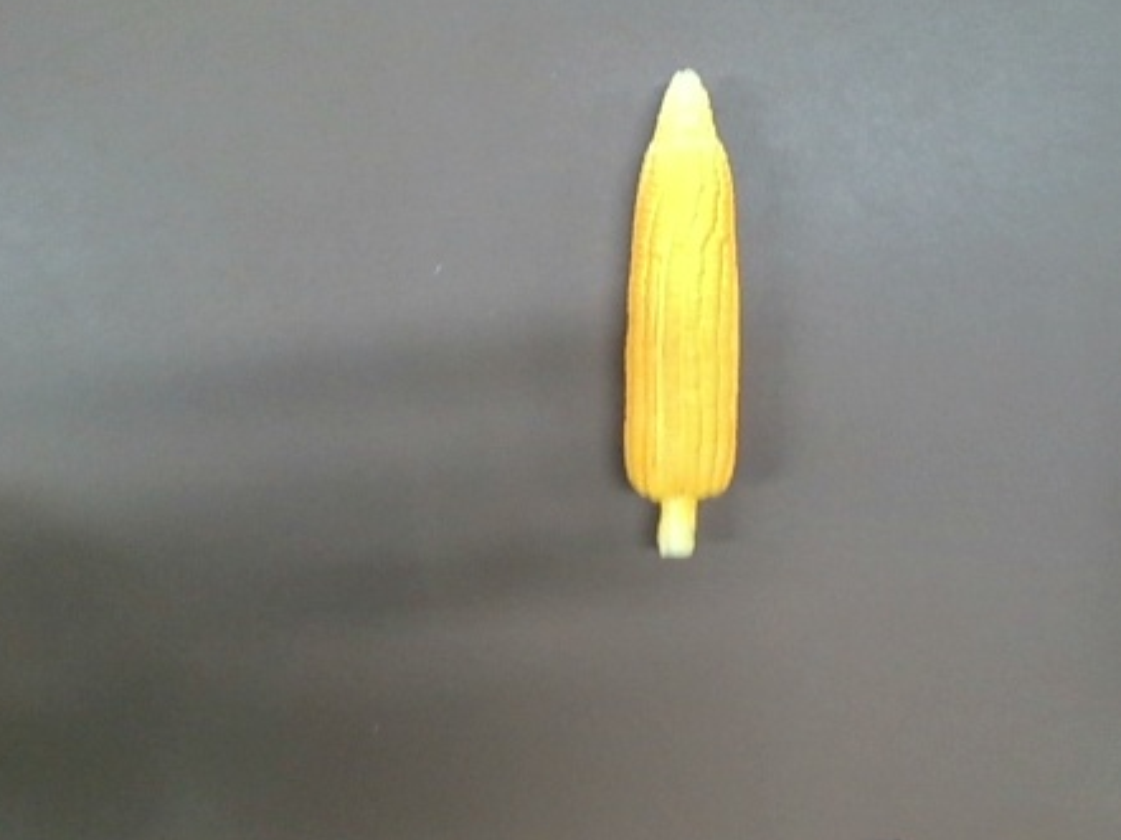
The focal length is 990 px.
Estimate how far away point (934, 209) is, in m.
0.43
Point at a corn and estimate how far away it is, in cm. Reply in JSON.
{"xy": [686, 249], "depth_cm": 41.2}
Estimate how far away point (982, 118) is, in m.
0.42
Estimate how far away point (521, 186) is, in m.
0.44
